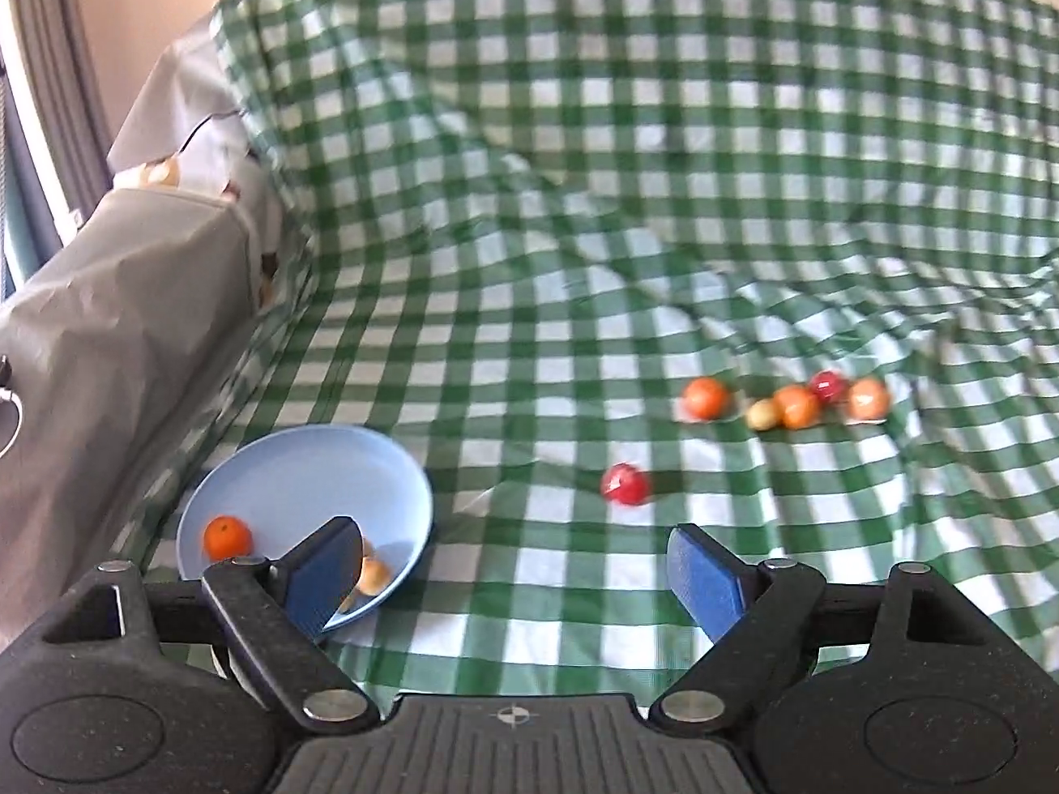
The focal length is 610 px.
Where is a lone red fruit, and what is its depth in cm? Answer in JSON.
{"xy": [625, 483], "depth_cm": 42.9}
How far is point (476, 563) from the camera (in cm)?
40.1
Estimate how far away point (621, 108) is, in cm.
64.3
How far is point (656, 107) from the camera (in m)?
0.64
